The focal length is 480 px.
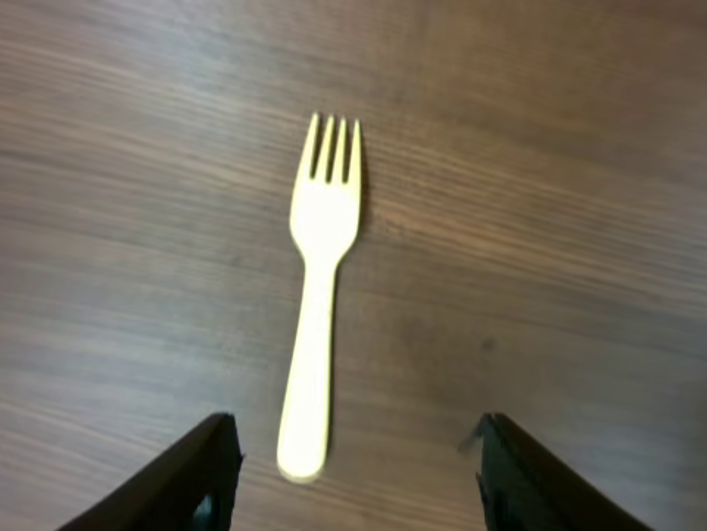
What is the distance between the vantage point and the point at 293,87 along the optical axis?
0.597 feet

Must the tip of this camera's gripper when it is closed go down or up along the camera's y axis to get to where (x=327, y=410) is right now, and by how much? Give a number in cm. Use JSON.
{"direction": "down", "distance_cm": 3.2}

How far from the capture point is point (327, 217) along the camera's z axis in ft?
0.611

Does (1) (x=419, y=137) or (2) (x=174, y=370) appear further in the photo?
(2) (x=174, y=370)

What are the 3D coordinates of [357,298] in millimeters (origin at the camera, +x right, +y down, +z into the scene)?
(2, 14, 203)

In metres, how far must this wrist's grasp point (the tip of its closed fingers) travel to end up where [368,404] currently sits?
0.125

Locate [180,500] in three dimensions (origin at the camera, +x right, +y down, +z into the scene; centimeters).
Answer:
(-2.4, 3.3, 6.7)

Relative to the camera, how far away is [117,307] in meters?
0.212

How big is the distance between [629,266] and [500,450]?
5.69 inches

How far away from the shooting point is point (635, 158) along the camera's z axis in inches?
7.09

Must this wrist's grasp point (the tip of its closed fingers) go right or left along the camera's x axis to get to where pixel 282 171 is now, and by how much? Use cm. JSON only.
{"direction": "left", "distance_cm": 2.9}

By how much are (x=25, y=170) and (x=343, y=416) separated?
0.171 meters

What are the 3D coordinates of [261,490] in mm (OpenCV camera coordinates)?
(-45, 110, 234)

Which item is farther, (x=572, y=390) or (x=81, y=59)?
(x=572, y=390)

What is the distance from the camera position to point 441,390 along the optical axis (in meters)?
0.213

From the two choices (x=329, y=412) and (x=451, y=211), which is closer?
(x=451, y=211)

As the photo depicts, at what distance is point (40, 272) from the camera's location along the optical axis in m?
0.209

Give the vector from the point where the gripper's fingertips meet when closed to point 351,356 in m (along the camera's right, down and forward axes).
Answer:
(-0.002, 0.006, 0.116)

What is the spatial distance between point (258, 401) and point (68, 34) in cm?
16.8

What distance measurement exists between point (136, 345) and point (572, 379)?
0.639 ft

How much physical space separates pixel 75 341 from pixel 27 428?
57mm

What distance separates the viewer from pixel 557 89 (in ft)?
0.576

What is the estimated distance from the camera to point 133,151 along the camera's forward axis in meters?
0.192

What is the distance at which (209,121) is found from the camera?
18.7 centimetres

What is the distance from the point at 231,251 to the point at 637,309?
6.74 inches
